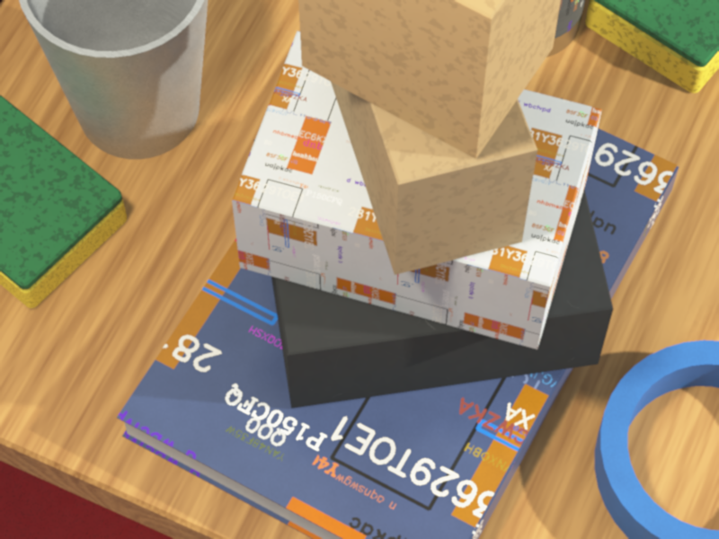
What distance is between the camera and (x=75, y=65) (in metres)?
0.813

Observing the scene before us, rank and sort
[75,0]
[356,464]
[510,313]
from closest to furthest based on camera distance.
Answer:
[510,313] < [356,464] < [75,0]

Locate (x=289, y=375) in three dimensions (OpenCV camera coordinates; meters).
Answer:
(-0.029, 0.044, 0.785)

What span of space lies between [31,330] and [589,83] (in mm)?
291

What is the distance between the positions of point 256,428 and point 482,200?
0.600 ft

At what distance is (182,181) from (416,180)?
260 mm

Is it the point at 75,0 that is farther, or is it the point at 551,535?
the point at 75,0

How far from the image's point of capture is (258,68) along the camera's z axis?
922 millimetres

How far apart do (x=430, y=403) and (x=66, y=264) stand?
0.587 feet

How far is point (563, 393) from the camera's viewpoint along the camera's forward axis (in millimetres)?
845

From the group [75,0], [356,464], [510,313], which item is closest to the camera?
[510,313]

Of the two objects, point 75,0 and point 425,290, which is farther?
point 75,0

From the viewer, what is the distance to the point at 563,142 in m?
0.743

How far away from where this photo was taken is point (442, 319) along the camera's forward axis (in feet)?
2.521

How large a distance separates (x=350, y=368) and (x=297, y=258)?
5.8cm

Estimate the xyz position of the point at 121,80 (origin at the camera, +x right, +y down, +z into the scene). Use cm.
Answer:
(-10.3, -8.2, 81.9)

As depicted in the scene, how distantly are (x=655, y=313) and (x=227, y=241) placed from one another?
19.9cm

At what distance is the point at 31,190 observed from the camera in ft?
2.827

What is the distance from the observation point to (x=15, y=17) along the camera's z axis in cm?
93.6

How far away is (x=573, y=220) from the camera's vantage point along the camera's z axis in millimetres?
782

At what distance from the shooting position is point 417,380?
0.811 meters

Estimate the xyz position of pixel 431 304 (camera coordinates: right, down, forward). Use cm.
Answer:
(2.9, 1.4, 76.0)

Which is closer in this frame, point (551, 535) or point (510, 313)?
point (510, 313)
